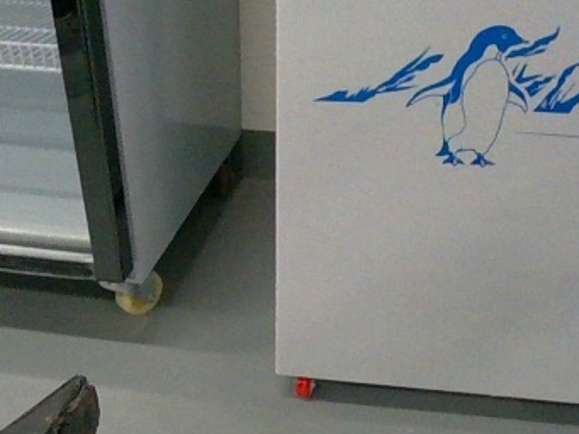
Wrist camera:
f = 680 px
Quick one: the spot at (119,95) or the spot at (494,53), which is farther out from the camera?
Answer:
the spot at (119,95)
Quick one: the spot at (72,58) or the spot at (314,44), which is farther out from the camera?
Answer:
the spot at (72,58)
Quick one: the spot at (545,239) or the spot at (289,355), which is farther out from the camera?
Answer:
the spot at (289,355)
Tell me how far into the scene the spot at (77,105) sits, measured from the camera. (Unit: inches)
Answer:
27.9 inches, roughly.
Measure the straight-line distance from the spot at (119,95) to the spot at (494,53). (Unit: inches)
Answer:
Around 15.0 inches, point to point.
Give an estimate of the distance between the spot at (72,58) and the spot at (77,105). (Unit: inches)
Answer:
Around 1.9 inches, point to point.
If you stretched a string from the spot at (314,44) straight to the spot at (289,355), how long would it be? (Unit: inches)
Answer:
Just about 13.8 inches.
